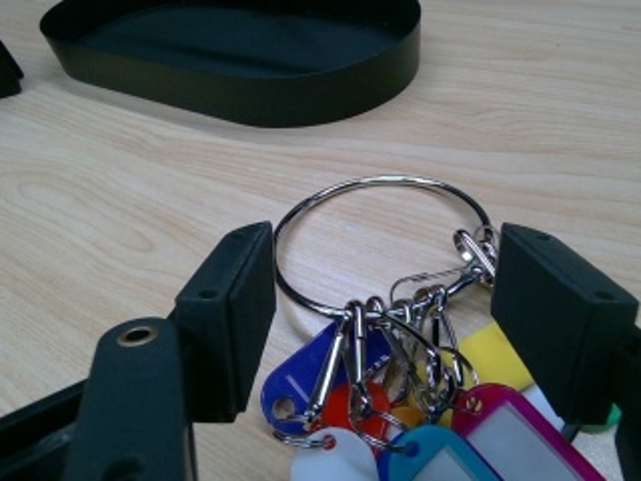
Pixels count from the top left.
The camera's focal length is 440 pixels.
Operator: How much distance separates the camera from the point at (239, 339)? A rough figure will do.
Robot: 8 cm
Operator: How much distance separates the camera from the point at (613, 315)? A rough figure will do.
Robot: 7 cm
Operator: How much distance separates the camera from the point at (383, 157)? A rough figure will do.
Robot: 22 cm
Operator: How much distance separates the camera from the point at (371, 339)? A rough figure will do.
Robot: 13 cm
